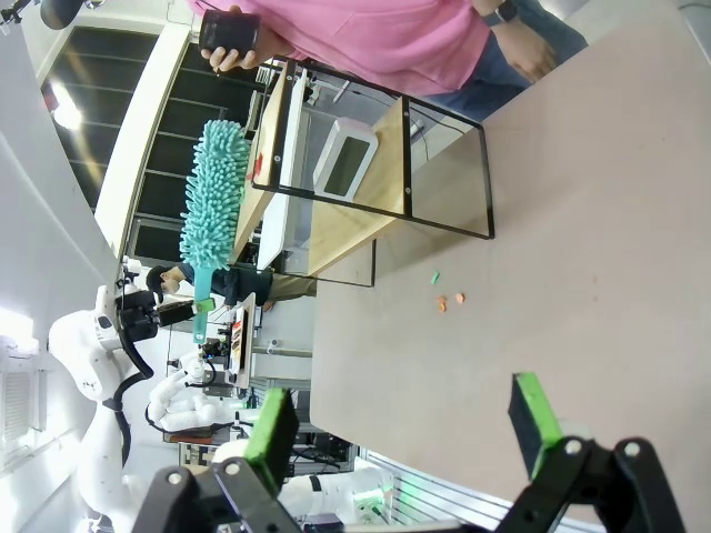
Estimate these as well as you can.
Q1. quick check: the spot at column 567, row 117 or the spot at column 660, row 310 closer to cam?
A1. The spot at column 660, row 310

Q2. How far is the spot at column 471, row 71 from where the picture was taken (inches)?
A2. 25.7 inches

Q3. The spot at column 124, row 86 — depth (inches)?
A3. 171.9 inches

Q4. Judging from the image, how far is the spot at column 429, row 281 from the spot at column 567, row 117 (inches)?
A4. 14.5 inches

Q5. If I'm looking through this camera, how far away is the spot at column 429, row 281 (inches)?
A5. 27.9 inches

